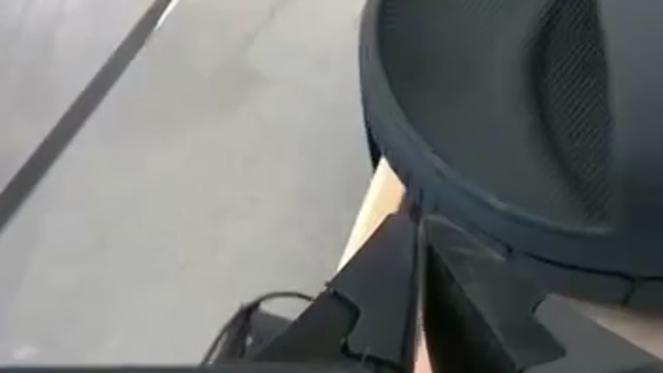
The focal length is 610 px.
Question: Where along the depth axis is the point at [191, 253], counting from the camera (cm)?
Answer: 136.2 cm

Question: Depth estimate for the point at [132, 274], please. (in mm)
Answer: 1354 mm

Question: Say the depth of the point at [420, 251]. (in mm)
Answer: 92 mm

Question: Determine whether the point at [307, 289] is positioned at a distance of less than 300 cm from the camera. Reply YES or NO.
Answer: YES

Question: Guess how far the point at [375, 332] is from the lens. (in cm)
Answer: 6.6 cm

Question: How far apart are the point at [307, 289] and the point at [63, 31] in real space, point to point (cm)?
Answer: 118.1 cm

